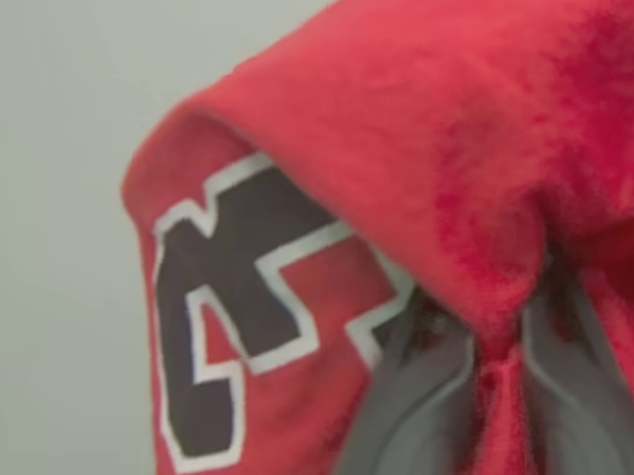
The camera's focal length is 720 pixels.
depth of point x=68, y=291
Measure in cm.
about 57.5 cm
Tell which is farther away: point x=437, y=330 or point x=19, y=186.
point x=19, y=186
What depth does the camera see point x=425, y=96 at in cm?
about 8.6 cm
Which object lies further away from the lens, point x=65, y=102 or point x=467, y=18?
point x=65, y=102
From the camera, how far is point x=2, y=353 in cm?
about 57.0 cm
If you stretched a string from point x=467, y=18 straight to point x=425, y=96, how long would it be in cm?
about 1.2 cm
